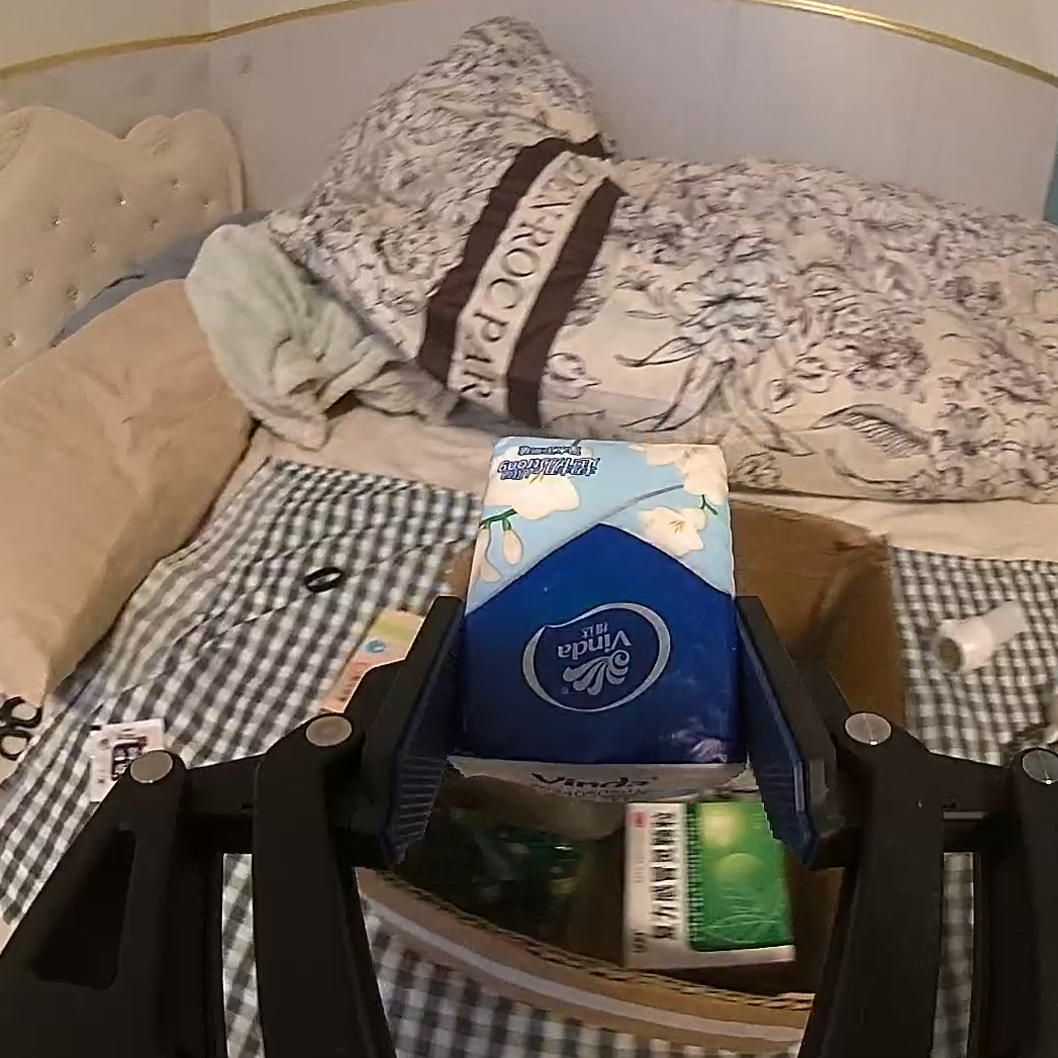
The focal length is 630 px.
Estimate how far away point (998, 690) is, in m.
0.412
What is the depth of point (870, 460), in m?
0.581
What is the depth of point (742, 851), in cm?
25.1
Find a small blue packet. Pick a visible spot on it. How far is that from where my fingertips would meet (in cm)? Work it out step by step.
Where the fingertips would meet: at (592, 617), depth ≈ 13.1 cm
Small blue packet: at (598, 630), depth ≈ 10.6 cm
Forward = object depth - fingertip depth = 10.6 - 13.1 = -2.5 cm
Right of the fingertips ≈ 0.1 cm
Down from the fingertips ≈ -0.4 cm
Straight-line distance = √(forward² + right² + down²) = √((-2.5)² + 0.1² + (-0.4)²) = 2.5 cm
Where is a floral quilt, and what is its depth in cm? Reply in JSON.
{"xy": [862, 339], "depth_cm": 59.5}
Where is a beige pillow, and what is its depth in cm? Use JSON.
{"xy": [99, 457], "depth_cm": 44.9}
